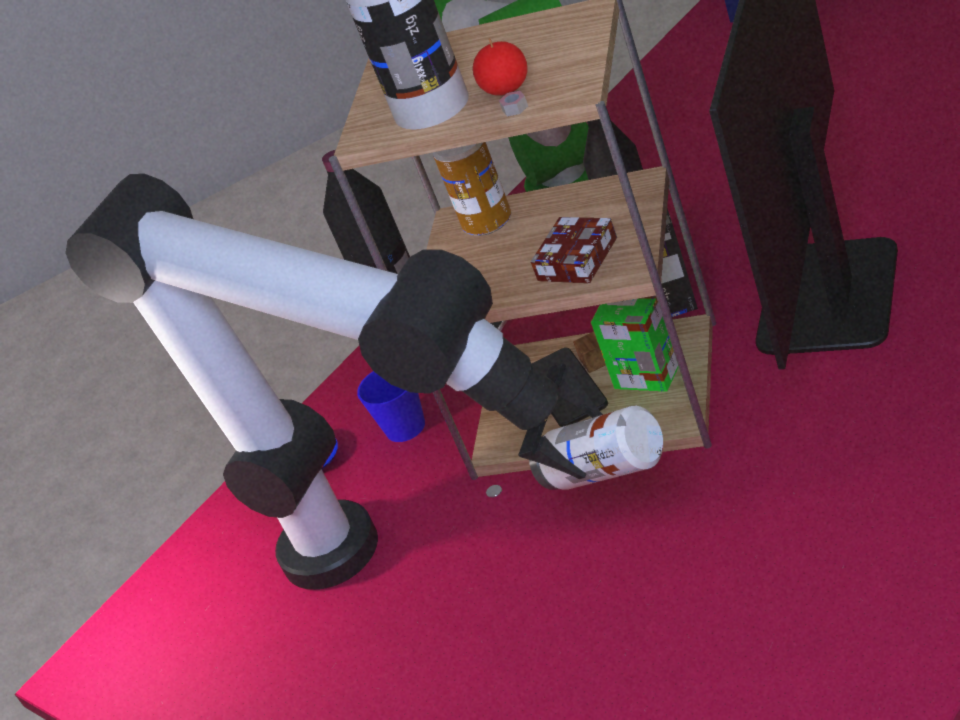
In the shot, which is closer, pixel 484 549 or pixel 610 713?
pixel 610 713

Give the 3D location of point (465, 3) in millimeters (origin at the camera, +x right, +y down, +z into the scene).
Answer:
(-22, -533, 2423)

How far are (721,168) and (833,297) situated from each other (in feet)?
1.354

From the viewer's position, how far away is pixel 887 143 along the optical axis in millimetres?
2367

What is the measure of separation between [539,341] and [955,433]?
59.9cm

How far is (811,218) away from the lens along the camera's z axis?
2033mm

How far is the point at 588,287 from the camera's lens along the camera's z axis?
74.10 inches

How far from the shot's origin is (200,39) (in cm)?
439.3

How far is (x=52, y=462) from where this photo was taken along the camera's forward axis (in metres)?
3.873

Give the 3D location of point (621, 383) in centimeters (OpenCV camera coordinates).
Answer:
(18.3, 3.0, 210.0)

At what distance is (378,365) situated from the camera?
5.260 ft

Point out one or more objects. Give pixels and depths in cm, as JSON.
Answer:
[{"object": "monitor", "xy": [794, 187], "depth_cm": 197.5}, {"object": "jar", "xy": [603, 448], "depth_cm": 165.9}]

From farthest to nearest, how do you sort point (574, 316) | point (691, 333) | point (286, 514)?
point (574, 316) > point (691, 333) > point (286, 514)

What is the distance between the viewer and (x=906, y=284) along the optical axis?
2117 millimetres

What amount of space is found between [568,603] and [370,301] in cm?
48.8

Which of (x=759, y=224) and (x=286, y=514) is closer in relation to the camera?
(x=759, y=224)

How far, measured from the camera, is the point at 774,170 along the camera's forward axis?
1.878 metres

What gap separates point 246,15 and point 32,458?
1352mm
